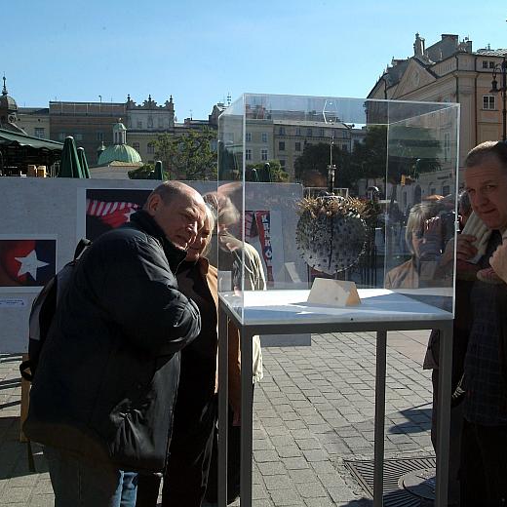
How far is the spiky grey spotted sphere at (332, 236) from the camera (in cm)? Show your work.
Opposite edges: (331, 195), (331, 276)
Actual size ≈ 32.1 cm
Apparent size = 276 - 195 = 81 px
Focal length ≈ 680 px
Distance from the camera = focal length · actual size / apparent size = 680 · 32.1 / 81 = 269.5 cm
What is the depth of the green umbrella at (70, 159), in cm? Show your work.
Opposite edges: (71, 136), (71, 178)
Actual size ≈ 37.2 cm
Apparent size = 178 - 136 = 42 px
Distance from the camera = focal length · actual size / apparent size = 680 · 37.2 / 42 = 602.3 cm
